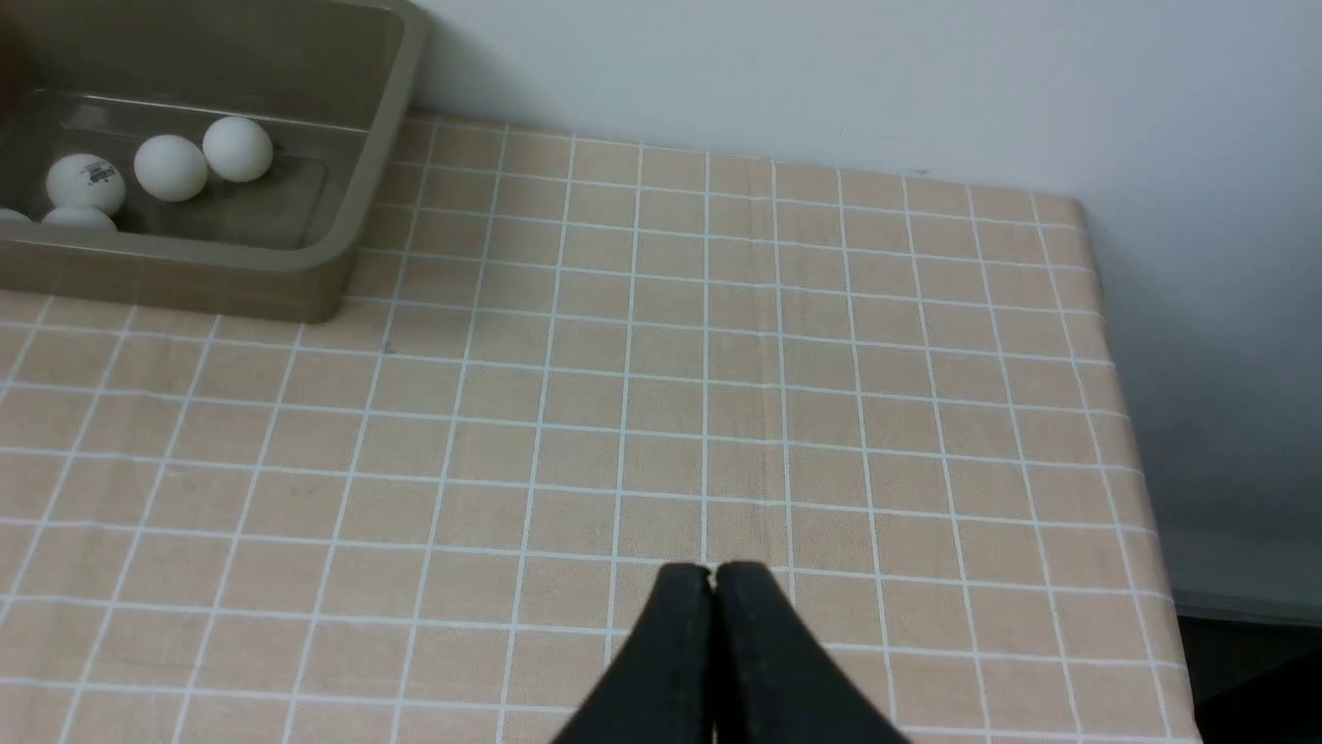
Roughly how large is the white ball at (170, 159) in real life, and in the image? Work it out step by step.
True span ≈ 4.0 cm
Edges: (170, 134), (170, 202)
Span in pixels = 202 - 134 = 68 px
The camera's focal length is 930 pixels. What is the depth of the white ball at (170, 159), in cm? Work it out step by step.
Depth = focal length · true span / span in pixels = 930 · 4.0 / 68 = 54.7 cm
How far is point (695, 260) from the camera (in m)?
0.620
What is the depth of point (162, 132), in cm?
62.4
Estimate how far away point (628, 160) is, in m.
0.665
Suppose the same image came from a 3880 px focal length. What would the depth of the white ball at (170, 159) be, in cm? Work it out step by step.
Depth = focal length · true span / span in pixels = 3880 · 4.0 / 68 = 228.2 cm
